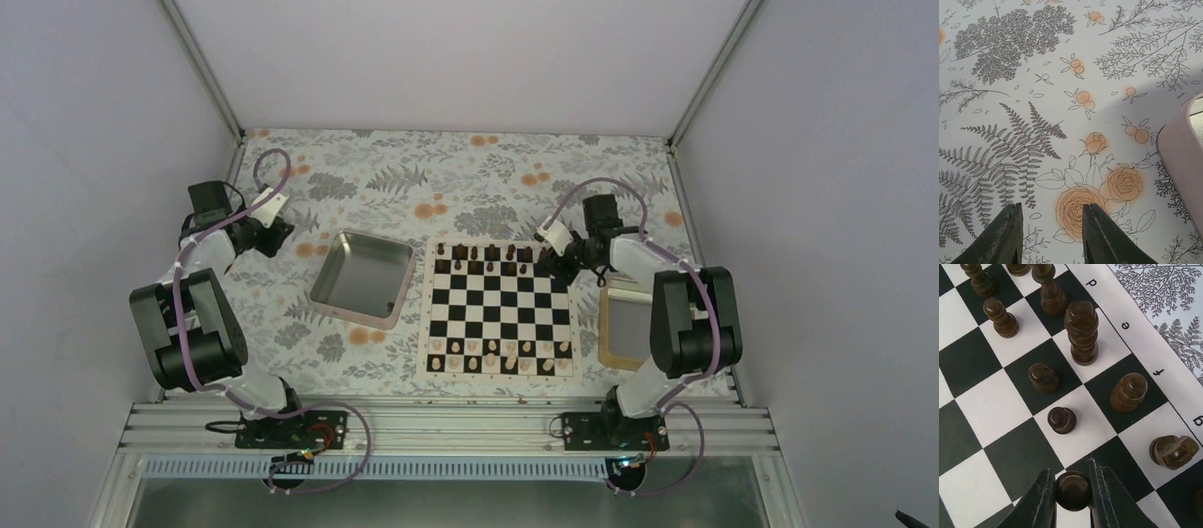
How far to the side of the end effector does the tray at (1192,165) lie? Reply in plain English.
8.9 cm right, more or less.
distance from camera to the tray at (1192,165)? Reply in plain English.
Approximately 14.9 cm.
